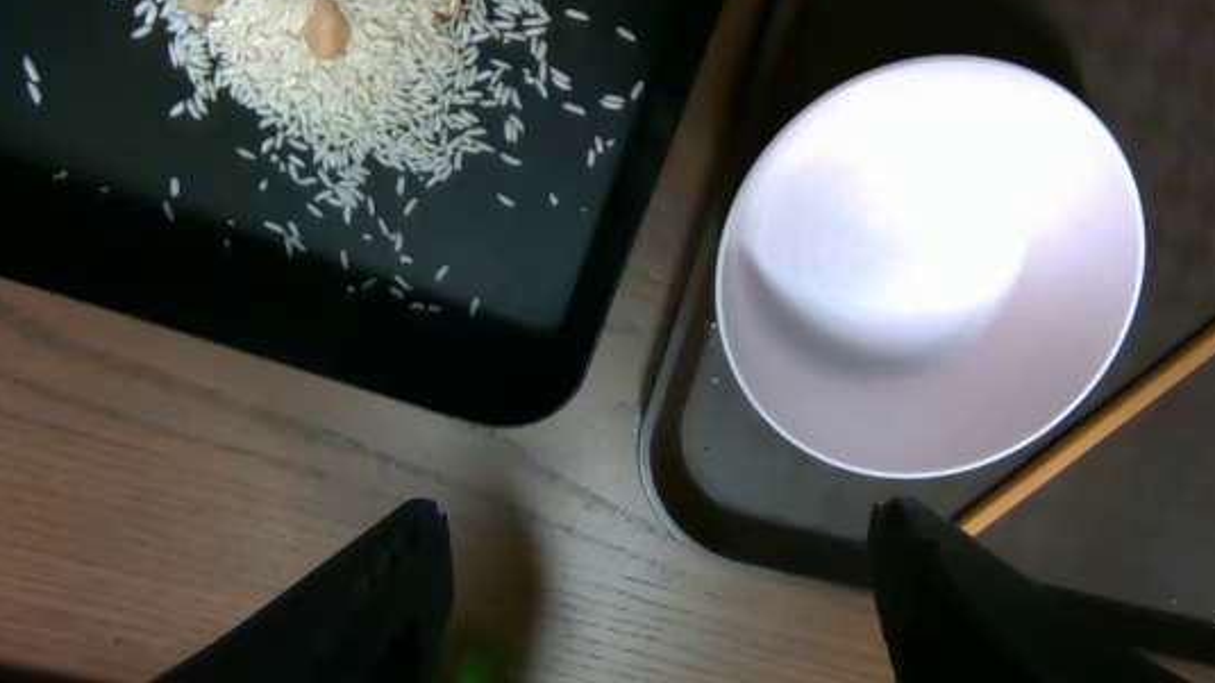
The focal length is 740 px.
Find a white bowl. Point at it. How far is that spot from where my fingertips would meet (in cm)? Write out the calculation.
Where the fingertips would meet: at (648, 536), depth ≈ 9.5 cm
White bowl: at (929, 273), depth ≈ 24.4 cm
Ahead = object depth - fingertip depth = 24.4 - 9.5 = 14.9 cm
Right of the fingertips ≈ 9.2 cm
Down from the fingertips ≈ -3.5 cm
Total distance = √(ahead² + right² + down²) = √(14.9² + 9.2² + (-3.5)²) = 17.9 cm
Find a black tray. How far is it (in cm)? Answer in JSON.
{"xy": [82, 241], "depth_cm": 23.3}
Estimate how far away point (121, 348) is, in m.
0.247
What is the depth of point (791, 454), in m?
0.267
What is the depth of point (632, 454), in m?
0.267
